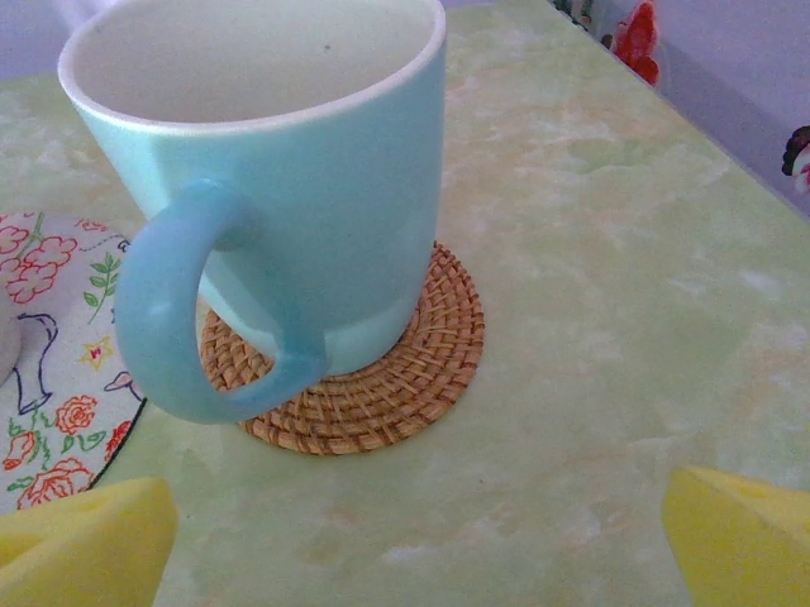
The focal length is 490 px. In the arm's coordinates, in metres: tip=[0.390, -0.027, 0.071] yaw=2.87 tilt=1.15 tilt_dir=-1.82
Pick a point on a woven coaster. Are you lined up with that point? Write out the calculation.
Woven coaster: at (418, 367)
Spot straight below the gripper: (427, 572)
Offset right in the picture ≈ -0.001 m
Offset up in the picture ≈ 0.065 m
Picture right, in the arm's axes = (cos(yaw), sin(yaw)) = (cos(2.87), sin(2.87)) = (-0.963, 0.268)
Picture up, in the arm's axes = (-sin(yaw), cos(yaw)) = (-0.268, -0.963)
Move = offset right × picture right + offset up × picture up = -0.001 × (-0.963, 0.268) + 0.065 × (-0.268, -0.963) = (-0.016, -0.063) m
Target = tip + move = (0.390, -0.027) + (-0.016, -0.063) = (0.374, -0.090) m
Distance to move = √((-0.016)² + (-0.063)²) = 0.065 m
Lined up (within 0.02 m)? 0.065 ≥ 0.02, so no
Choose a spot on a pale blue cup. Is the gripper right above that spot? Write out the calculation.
Pale blue cup: at (318, 190)
Spot straight below the gripper: (427, 572)
Offset right in the picture ≈ -0.017 m
Offset up in the picture ≈ 0.045 m
Picture right, in the arm's axes = (cos(yaw), sin(yaw)) = (cos(2.87), sin(2.87)) = (-0.963, 0.268)
Picture up, in the arm's axes = (-sin(yaw), cos(yaw)) = (-0.268, -0.963)
Move = offset right × picture right + offset up × picture up = -0.017 × (-0.963, 0.268) + 0.045 × (-0.268, -0.963) = (0.004, -0.048) m
Target = tip + move = (0.390, -0.027) + (0.004, -0.048) = (0.394, -0.075) m
Distance to move = √(0.004² + (-0.048)²) = 0.048 m
Lined up (within 0.02 m)? 0.048 ≥ 0.02, so no
